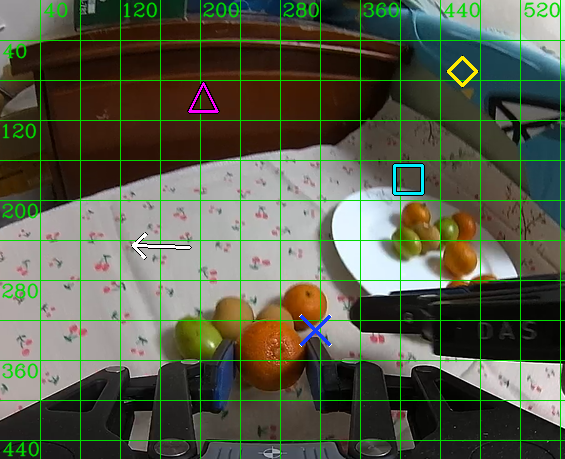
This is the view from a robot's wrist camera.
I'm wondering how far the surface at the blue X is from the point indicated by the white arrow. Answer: 6.5 in.
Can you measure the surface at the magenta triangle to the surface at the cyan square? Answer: 10.6 in.
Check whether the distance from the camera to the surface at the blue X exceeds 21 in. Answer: No.
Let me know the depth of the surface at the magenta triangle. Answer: 14.6 in.
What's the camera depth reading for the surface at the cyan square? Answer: 16.5 in.
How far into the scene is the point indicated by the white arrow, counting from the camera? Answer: 10.7 in.
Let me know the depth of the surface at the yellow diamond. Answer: 13.9 in.
